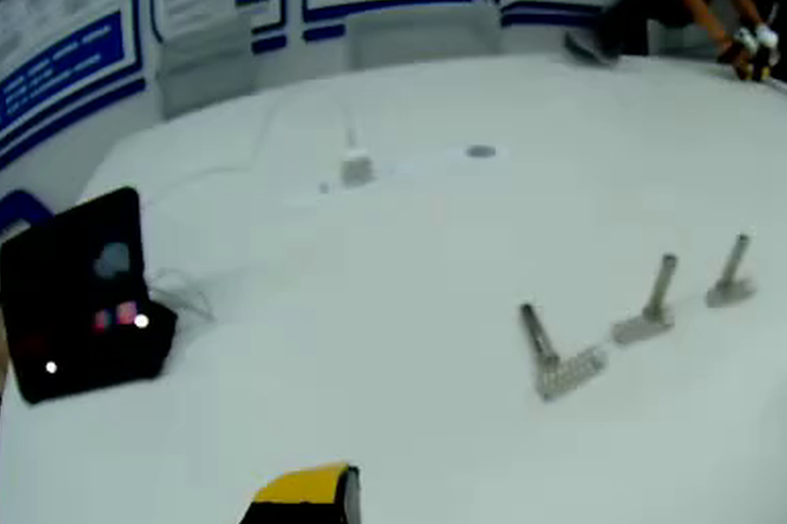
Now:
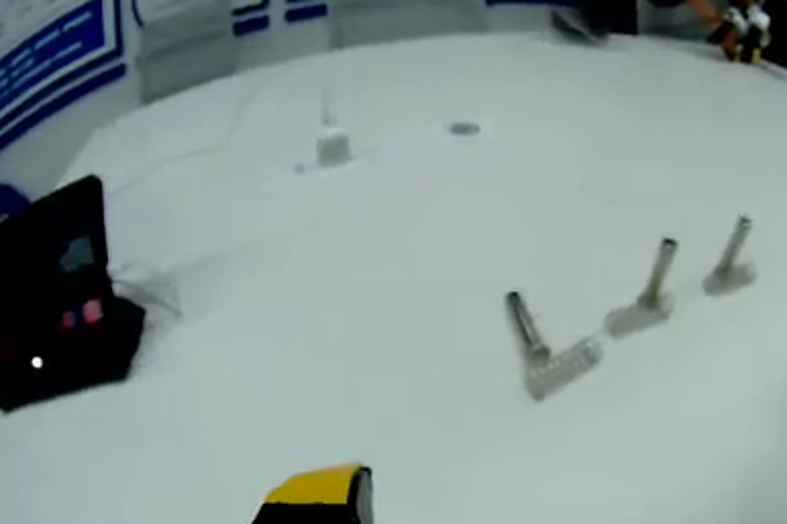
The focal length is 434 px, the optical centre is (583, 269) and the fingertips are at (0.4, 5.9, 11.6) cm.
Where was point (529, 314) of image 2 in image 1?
[541, 324]
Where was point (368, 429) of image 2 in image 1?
[383, 430]
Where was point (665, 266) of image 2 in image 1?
[667, 280]
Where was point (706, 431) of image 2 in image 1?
[705, 432]
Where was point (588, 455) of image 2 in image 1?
[593, 454]
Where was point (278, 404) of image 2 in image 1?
[298, 407]
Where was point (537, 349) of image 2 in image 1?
[548, 356]
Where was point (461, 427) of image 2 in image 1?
[475, 428]
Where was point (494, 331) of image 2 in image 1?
[506, 340]
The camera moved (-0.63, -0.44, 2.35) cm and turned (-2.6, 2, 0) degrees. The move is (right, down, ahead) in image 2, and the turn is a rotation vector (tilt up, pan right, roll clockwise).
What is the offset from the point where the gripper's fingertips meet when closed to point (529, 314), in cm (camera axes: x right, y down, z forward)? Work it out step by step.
Same point in image 1: (541, 324)
Lens distortion: too large to triangulate
Depth by eye ~ 30.1 cm
Right of the camera = (x - centre x) * depth / focal length = (529 - 583) * 30.1 / 434 = -3.7 cm
Down from the camera = (y - centre y) * depth / focal length = (314 - 269) * 30.1 / 434 = 3.1 cm
Offset = (right, down, depth) - fingertips = (-3.7, 3.1, 30.1) - (0.4, 5.9, 11.6) = (-4.1, -2.8, 18.5) cm
Between the fingers? no
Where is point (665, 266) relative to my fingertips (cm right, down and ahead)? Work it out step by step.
Same point in image 1: (667, 280)
Lens distortion: small
Corrected for the turn = (667, 280) rotated by (2.6, -2, 0) degrees = (651, 260)
Shift in x = 651 - 665 = -14 px
Pixels from centre = 651 - 583 = 68 px
Depth = (focal length * move right - pixels from centre * move ahead) / shift = (434 * (-0.63) - 68 * 2.35) / (-14) = (-273.42 - 159.8) / (-14) = -433.22 / (-14) = 30.9 cm
Right of the camera = (x - centre x) * depth / focal length = (665 - 583) * 30.9 / 434 = 5.8 cm
Down from the camera = (y - centre y) * depth / focal length = (266 - 269) * 30.9 / 434 = -0.2 cm
Offset = (right, down, depth) - fingertips = (5.8, -0.2, 30.9) - (0.4, 5.9, 11.6) = (5.4, -6.1, 19.3) cm
Between the fingers? no
